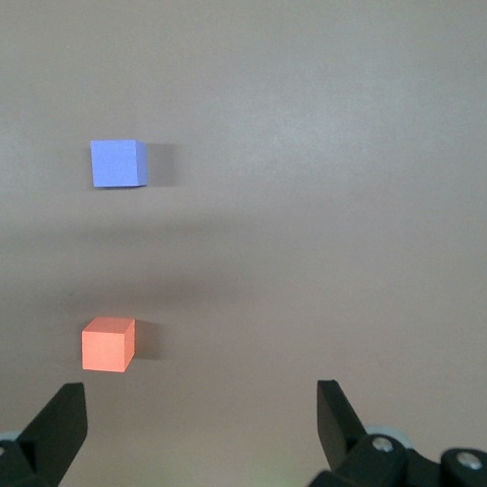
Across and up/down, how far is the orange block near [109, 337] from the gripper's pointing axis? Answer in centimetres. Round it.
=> The gripper should go 16 cm left and 12 cm down.
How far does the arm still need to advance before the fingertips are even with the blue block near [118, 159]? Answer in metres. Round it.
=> Estimated 0.37 m.
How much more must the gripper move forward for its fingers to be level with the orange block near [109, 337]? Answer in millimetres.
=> Roughly 389 mm ahead of the tips.
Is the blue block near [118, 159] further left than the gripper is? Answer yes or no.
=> yes
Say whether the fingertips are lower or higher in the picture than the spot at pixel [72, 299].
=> In the picture, the fingertips appear lower than the spot at pixel [72, 299].
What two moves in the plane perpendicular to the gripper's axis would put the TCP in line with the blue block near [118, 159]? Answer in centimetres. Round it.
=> The alignment correction needed for the blue block near [118, 159] in the gripper's own frame is 13 cm left and 13 cm up.
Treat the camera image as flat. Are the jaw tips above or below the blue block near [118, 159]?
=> In the camera image, the jaw tips are below the blue block near [118, 159].
